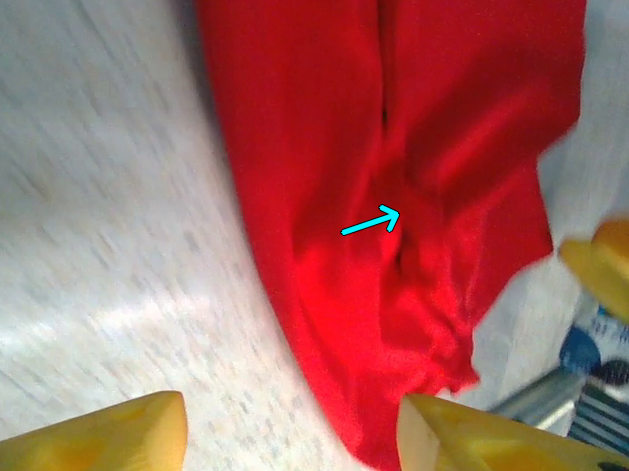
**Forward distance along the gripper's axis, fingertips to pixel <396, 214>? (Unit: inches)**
5

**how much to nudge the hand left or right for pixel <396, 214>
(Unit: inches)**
right 2

